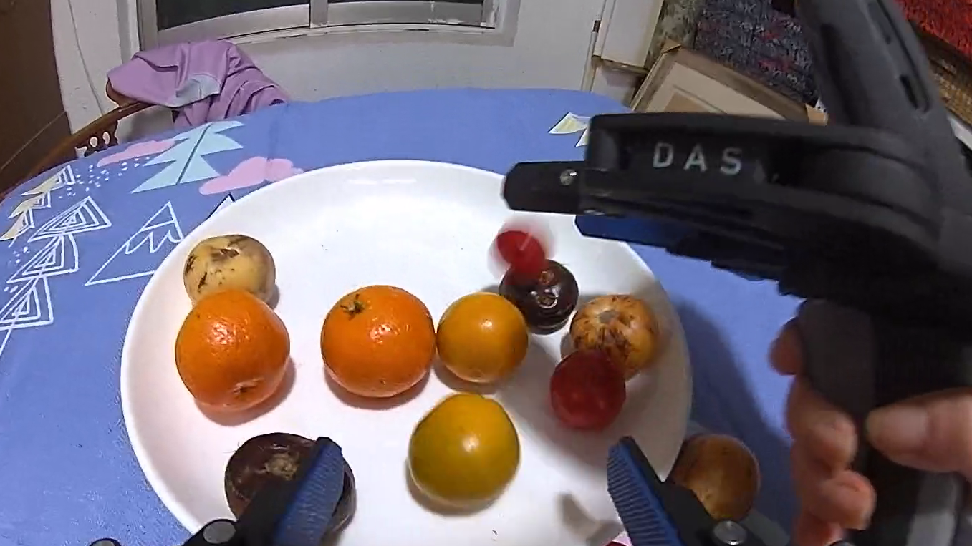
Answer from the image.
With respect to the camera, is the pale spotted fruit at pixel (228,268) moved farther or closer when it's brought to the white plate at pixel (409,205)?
farther

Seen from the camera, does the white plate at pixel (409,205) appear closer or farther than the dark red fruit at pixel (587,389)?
farther

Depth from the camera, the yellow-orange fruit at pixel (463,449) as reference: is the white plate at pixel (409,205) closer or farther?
farther

